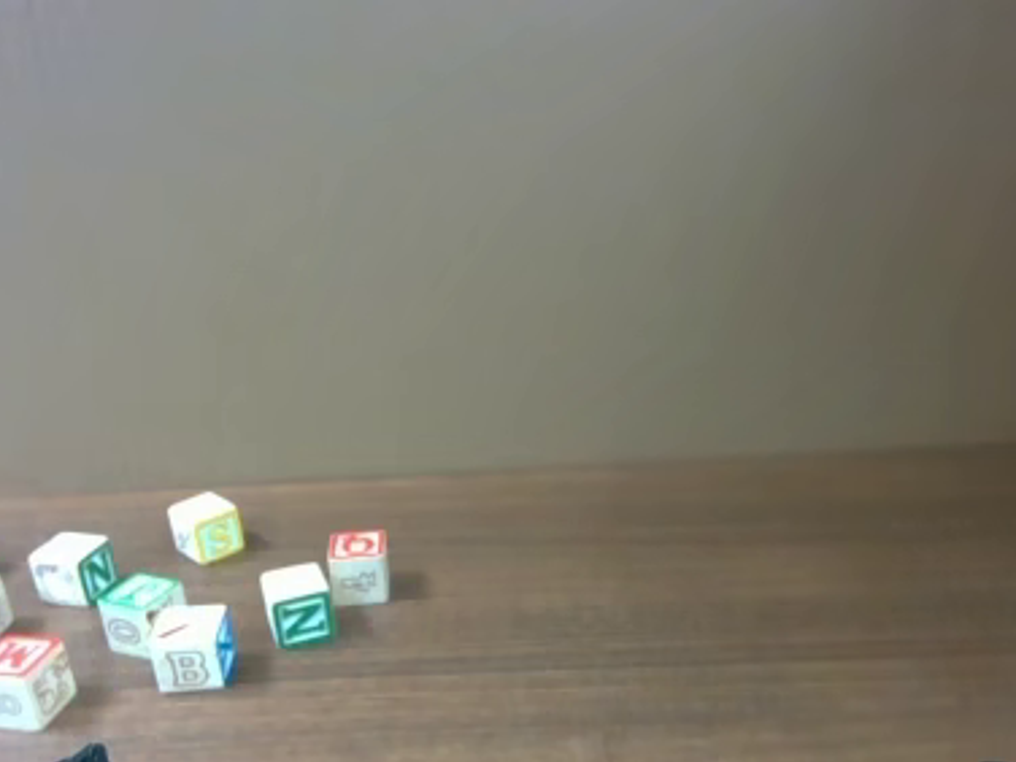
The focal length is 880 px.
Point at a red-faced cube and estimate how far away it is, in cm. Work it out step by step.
Location: (20, 684)
Opposite edges: (18, 636), (18, 728)
Size in the image = 728 - 636 = 92 px
Real size ≈ 4.1 cm
Depth = focal length × real size / size in the image = 880 × 4.1 / 92 = 39.2 cm
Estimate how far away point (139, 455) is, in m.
0.609
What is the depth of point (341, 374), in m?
0.599
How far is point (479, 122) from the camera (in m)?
0.538
